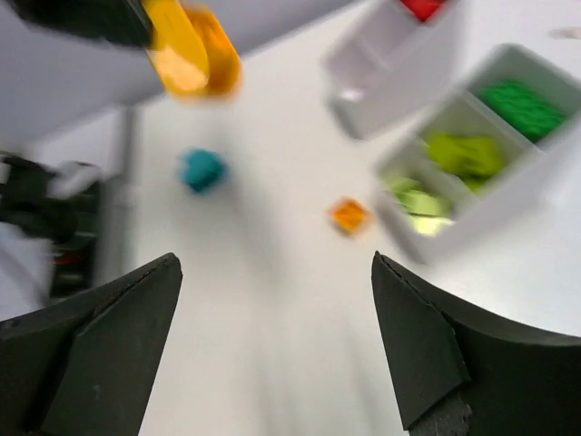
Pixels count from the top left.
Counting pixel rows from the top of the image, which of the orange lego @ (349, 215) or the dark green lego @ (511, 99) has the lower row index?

the dark green lego

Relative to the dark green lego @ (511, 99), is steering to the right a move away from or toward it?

toward

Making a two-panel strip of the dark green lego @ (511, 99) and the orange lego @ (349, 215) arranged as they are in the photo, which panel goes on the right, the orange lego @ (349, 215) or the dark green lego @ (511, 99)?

the dark green lego

